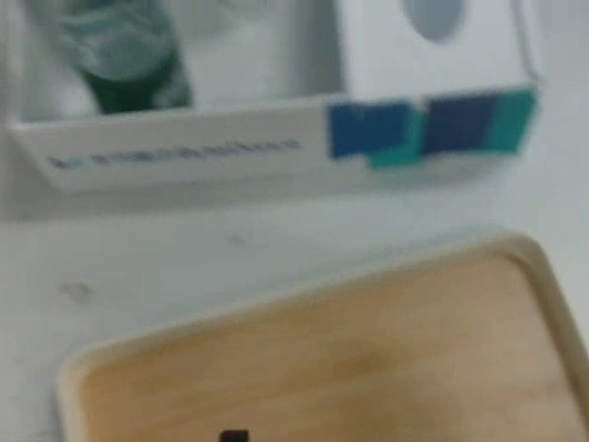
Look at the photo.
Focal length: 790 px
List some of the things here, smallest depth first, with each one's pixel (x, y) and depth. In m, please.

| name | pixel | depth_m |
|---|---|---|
| green glass bottle | [127, 51] | 0.411 |
| white cardboard box | [302, 85] | 0.522 |

